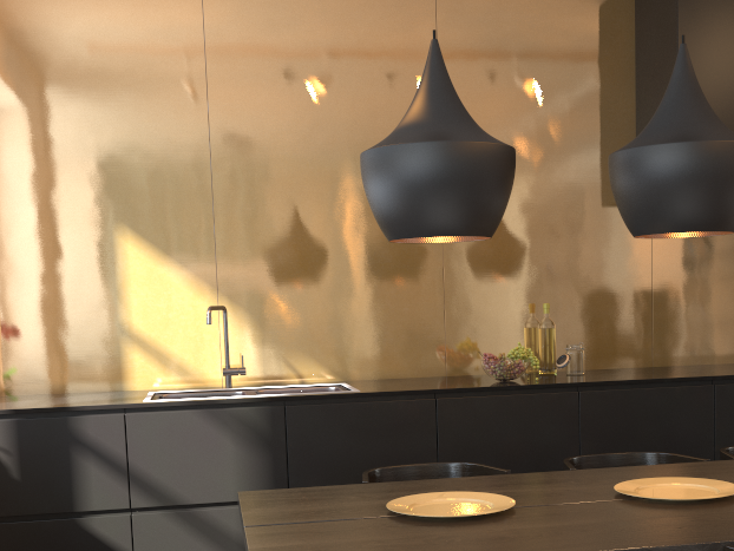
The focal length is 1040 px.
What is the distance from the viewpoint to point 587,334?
5.16 meters

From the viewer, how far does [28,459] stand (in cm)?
406

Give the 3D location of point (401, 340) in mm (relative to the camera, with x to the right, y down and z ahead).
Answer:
(167, 311, 5019)

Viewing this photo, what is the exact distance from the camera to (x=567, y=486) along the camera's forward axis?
3083 mm

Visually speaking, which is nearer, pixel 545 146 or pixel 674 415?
pixel 674 415

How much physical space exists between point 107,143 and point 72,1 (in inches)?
24.2

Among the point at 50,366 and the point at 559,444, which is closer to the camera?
the point at 559,444

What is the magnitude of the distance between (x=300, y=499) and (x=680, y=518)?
43.4 inches

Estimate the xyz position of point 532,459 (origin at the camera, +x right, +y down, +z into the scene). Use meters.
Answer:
(0.71, 0.78, 4.37)

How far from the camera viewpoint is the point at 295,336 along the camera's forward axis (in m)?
4.94

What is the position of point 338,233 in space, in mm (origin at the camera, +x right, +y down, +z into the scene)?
(-134, -194, 4990)

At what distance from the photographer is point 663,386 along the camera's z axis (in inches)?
177

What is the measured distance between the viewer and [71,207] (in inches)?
189

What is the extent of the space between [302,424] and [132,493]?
2.39 ft

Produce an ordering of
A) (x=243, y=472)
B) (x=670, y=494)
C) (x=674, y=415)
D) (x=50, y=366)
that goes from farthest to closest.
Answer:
(x=50, y=366) → (x=674, y=415) → (x=243, y=472) → (x=670, y=494)

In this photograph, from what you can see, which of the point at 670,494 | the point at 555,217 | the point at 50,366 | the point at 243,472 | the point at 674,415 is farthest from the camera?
the point at 555,217

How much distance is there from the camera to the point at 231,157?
4926 mm

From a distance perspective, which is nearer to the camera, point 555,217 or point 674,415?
point 674,415

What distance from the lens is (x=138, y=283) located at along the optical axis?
15.9ft

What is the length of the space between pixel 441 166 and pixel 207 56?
2.58m

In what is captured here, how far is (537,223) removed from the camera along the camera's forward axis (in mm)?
5138

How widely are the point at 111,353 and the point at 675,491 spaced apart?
110 inches

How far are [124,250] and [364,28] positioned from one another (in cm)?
150
